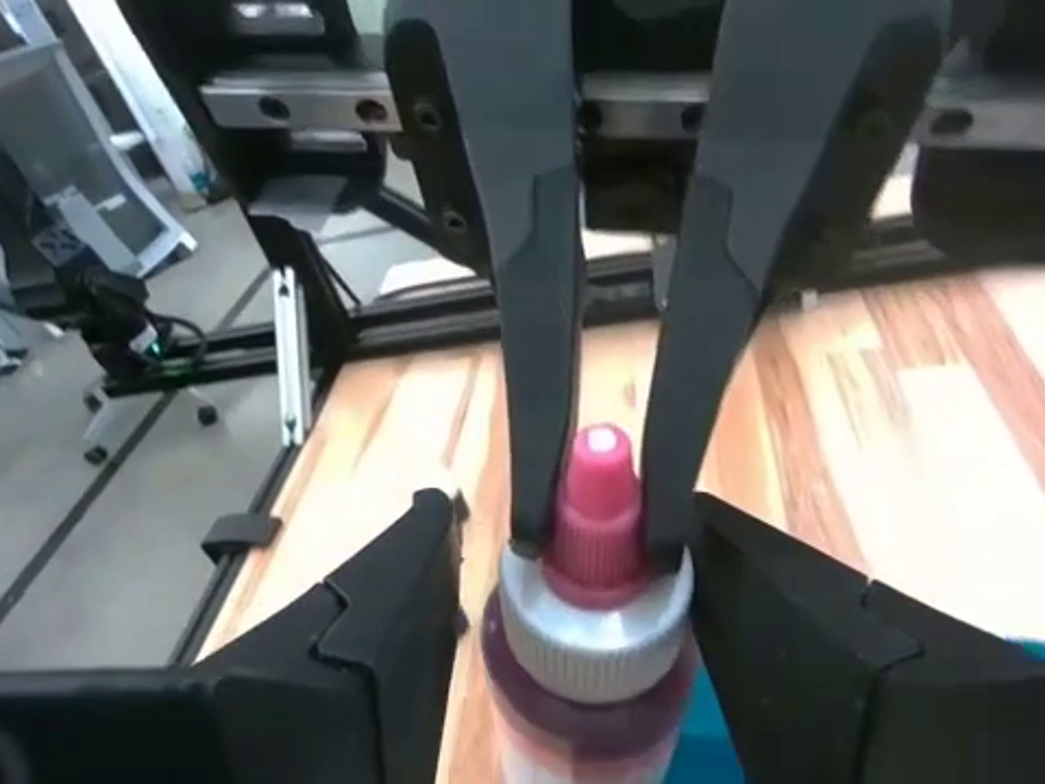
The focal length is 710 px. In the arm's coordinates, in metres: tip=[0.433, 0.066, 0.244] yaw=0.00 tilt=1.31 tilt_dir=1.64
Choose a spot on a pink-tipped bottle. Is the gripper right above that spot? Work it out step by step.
Pink-tipped bottle: at (584, 621)
Going straight down, the gripper lands at: (571, 515)
Gap right in the picture ~ 0.001 m
Gap up in the picture ~ -0.023 m
Picture right, in the arm's axes = (cos(yaw), sin(yaw)) = (cos(0.00), sin(0.00)) = (1.000, 0.000)
Picture up, in the arm's axes = (-sin(yaw), cos(yaw)) = (0.000, 1.000)
Move = gap right * picture right + gap up * picture up = 0.001 * (1.000, 0.000) + (-0.023) * (0.000, 1.000) = (0.001, -0.023) m
Goal = tip + move = (0.433, 0.066) + (0.001, -0.023) = (0.434, 0.043) m
Length of the move = sqrt(0.001**2 + (-0.023)**2) = 0.023 m
Lined up (within 0.02 m)? 0.023 >= 0.02, so no
